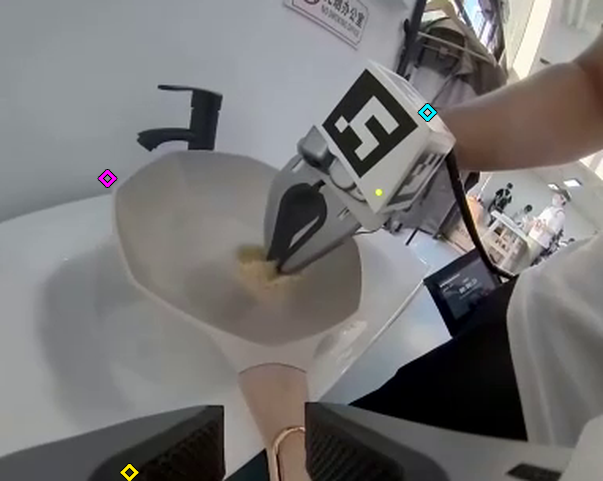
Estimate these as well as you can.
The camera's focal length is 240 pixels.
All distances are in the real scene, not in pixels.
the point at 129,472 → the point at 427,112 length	216 mm
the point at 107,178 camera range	325 mm
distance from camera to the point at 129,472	29 mm
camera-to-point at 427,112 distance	145 mm
